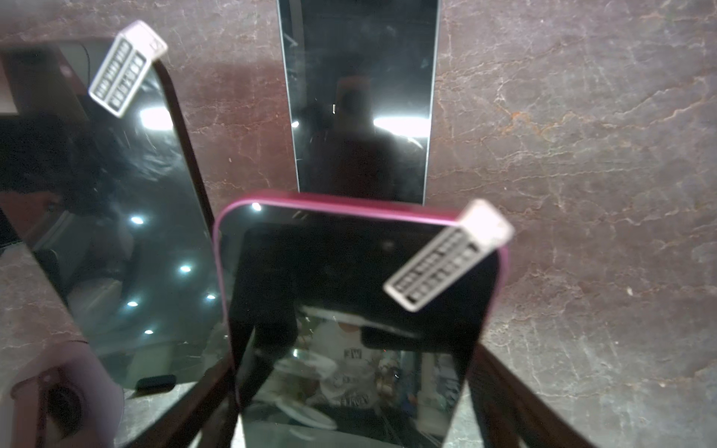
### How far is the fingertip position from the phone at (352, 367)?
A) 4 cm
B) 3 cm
B

